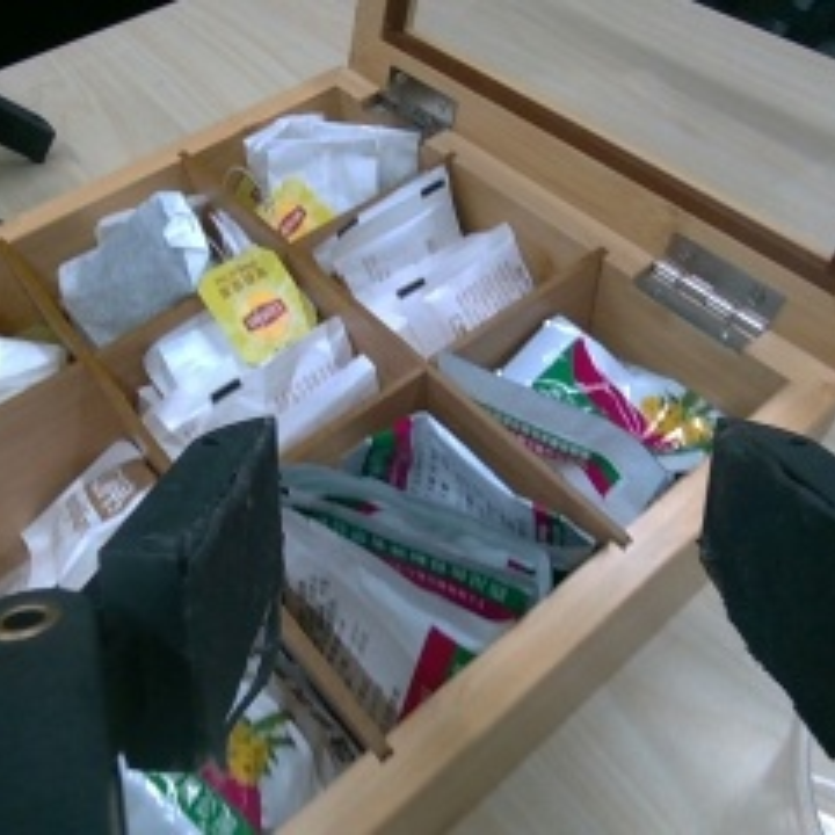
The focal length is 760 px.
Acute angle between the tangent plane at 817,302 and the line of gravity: 25 deg
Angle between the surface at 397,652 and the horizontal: 59 deg
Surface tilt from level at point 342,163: 45 deg
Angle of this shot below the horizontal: 53 deg
